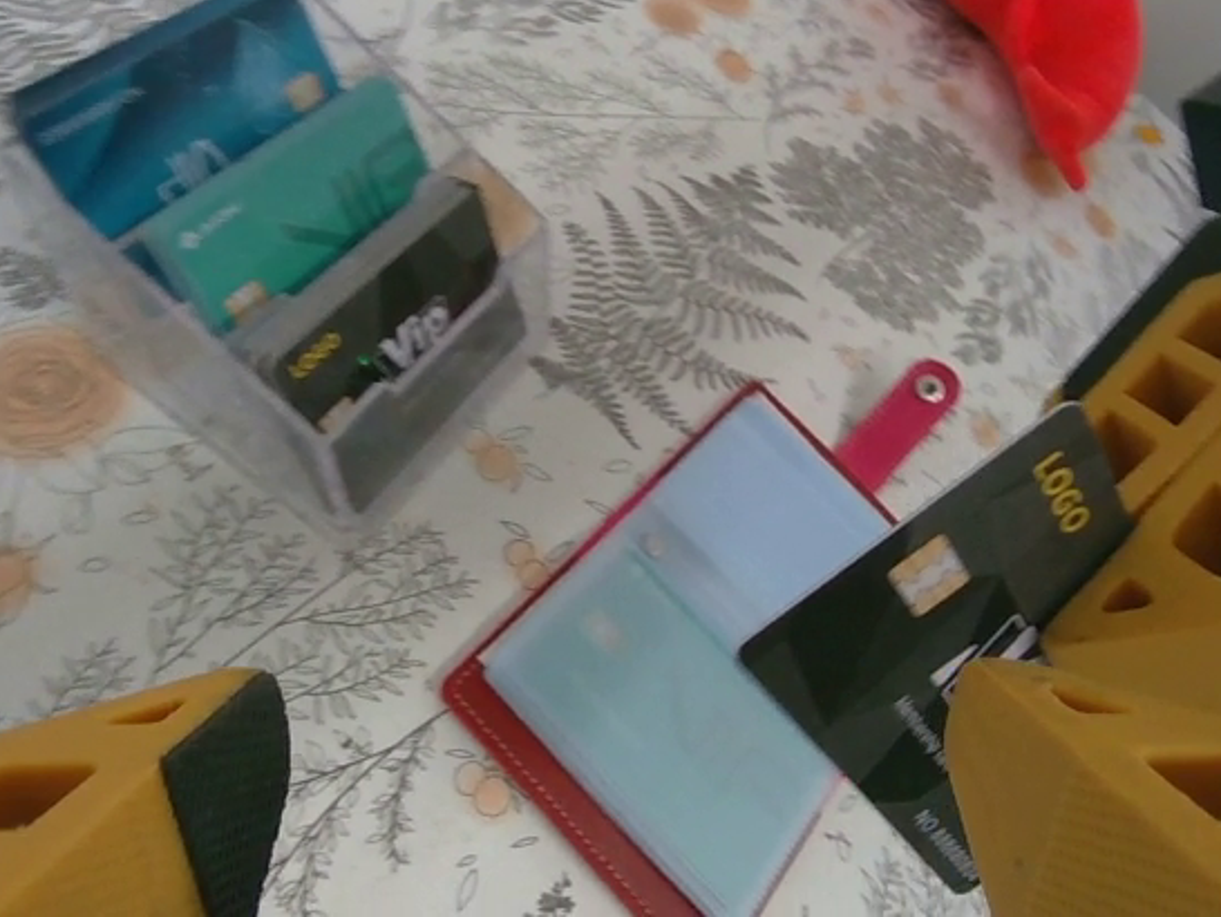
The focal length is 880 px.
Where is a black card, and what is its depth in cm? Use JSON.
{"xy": [862, 660], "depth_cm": 11.6}
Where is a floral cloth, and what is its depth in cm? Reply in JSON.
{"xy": [692, 39], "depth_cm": 42.0}
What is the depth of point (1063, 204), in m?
0.465
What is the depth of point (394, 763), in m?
0.225
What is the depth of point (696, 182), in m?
0.372
